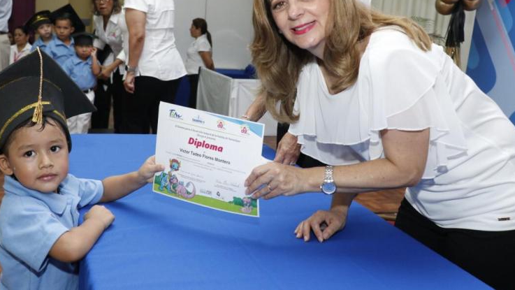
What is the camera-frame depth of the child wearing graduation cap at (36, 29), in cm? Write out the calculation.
Edge pixels: (41, 10), (41, 47)
Real size across the line of sight: about 34.1 cm
Apparent size = 47 - 10 = 37 px
Focal length: about 590 px
Distance from the camera = focal length * real size / apparent size = 590 * 34.1 / 37 = 543.8 cm
